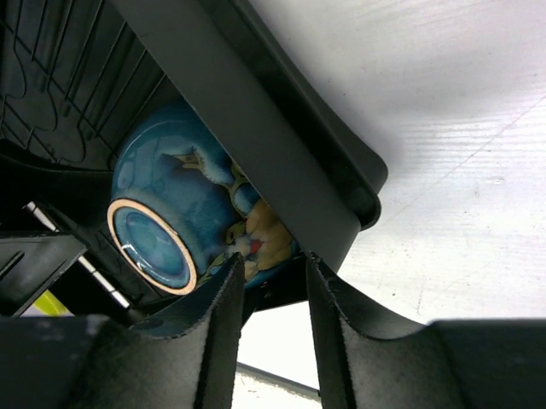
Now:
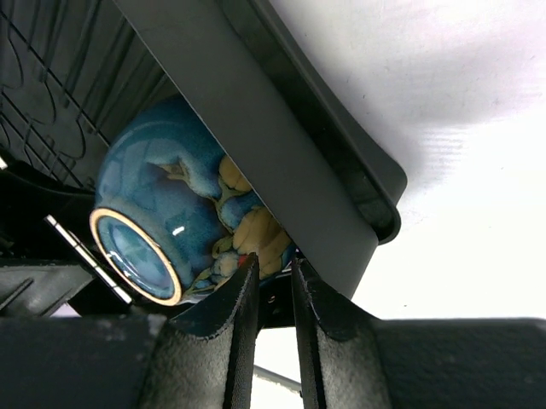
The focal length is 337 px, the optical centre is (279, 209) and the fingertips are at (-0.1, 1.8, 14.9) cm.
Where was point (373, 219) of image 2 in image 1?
[356, 206]
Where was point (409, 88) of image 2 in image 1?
[385, 85]
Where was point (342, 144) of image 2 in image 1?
[325, 137]
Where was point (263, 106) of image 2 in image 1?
[251, 103]
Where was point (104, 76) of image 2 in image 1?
[104, 82]
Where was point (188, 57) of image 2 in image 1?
[183, 57]
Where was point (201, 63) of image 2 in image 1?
[195, 63]
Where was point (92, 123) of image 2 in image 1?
[93, 128]
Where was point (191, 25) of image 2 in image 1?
[185, 30]
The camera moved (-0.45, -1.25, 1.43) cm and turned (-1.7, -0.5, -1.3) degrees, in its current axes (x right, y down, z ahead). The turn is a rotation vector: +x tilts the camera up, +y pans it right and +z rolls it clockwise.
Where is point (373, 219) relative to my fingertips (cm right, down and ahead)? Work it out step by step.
In image 1: (356, 206)
Lens distortion: small
Corrected for the turn = (356, 206) rotated by (1.7, 0.5, 1.3) degrees = (359, 198)
Shift in y = 198 - 219 = -21 px
Pixels from centre = 198 - 209 = -11 px
Depth = (focal length * move down - pixels from centre * move ahead) / shift = (337 * (-1.25) - (-11) * 1.43) / (-21) = (-421.25 - (-15.73)) / (-21) = -405.52 / (-21) = 19.3 cm
Right of the camera = (x - centre x) * depth / focal length = (373 - 279) * 19.3 / 337 = 5.4 cm
Down from the camera = (y - centre y) * depth / focal length = (219 - 209) * 19.3 / 337 = 0.6 cm
Offset = (right, down, depth) - fingertips = (5.4, 0.6, 19.3) - (-0.1, 1.8, 14.9) = (5.5, -1.2, 4.4) cm
Is that point where the fingertips would close? no
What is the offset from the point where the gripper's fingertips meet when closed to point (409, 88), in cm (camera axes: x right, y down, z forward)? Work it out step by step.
In image 1: (385, 85)
Lens distortion: small
Corrected for the turn = (385, 85) rotated by (1.7, 0.5, 1.3) degrees = (392, 76)
Shift in x = 392 - 409 = -17 px
Pixels from centre = 392 - 279 = 113 px
Depth = (focal length * move right - pixels from centre * move ahead) / shift = (337 * (-0.45) - 113 * 1.43) / (-17) = (-151.65 - 161.59) / (-17) = -313.24 / (-17) = 18.4 cm
Right of the camera: about 7.2 cm
Down from the camera: about -6.8 cm
Offset = (right, down, depth) - fingertips = (7.2, -6.8, 18.4) - (-0.1, 1.8, 14.9) = (7.3, -8.6, 3.5) cm
Is that point where the fingertips would close? no
